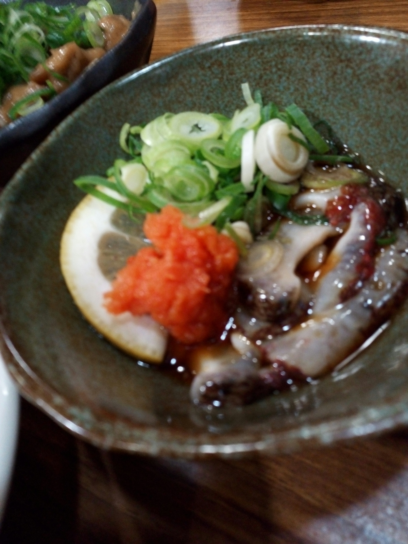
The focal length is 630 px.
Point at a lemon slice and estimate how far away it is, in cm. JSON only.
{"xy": [97, 284], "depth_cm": 17.6}
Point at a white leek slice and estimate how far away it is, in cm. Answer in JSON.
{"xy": [280, 152], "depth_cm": 18.7}
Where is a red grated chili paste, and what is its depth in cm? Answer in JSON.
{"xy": [178, 277], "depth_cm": 16.0}
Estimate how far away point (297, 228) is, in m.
0.189
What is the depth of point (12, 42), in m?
0.251
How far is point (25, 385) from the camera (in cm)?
14.5
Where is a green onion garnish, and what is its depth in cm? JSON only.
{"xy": [307, 129], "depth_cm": 19.7}
